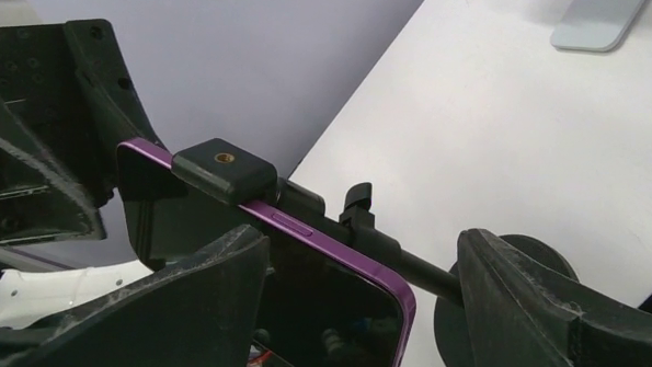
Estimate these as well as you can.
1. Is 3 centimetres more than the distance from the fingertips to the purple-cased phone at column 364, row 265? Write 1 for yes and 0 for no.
1
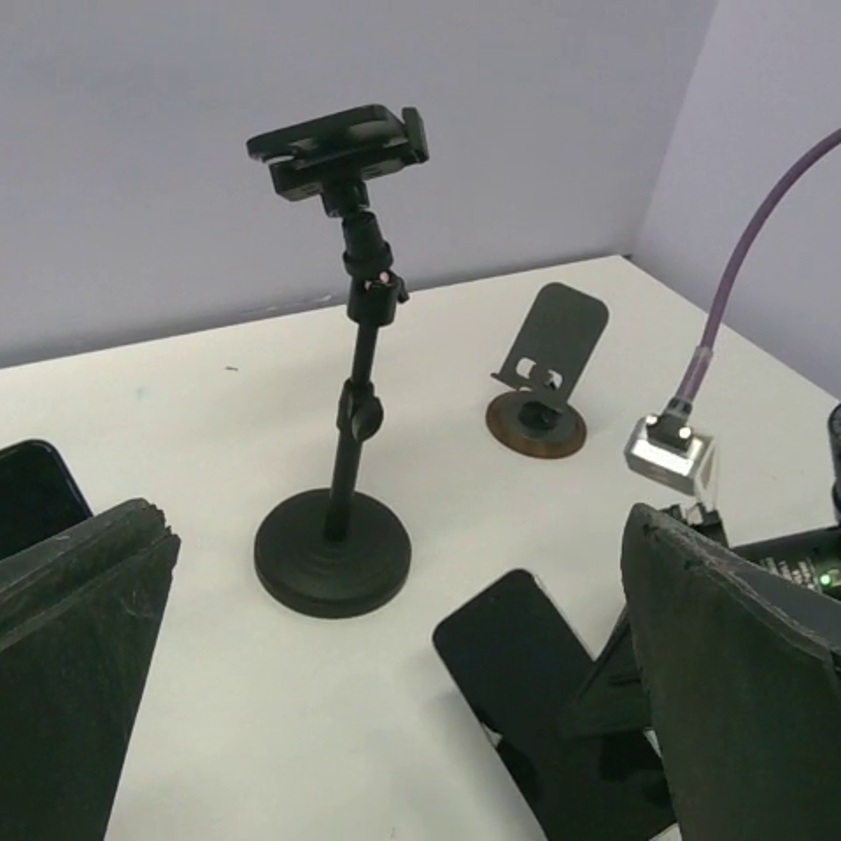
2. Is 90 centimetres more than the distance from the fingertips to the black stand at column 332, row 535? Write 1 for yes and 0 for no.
1
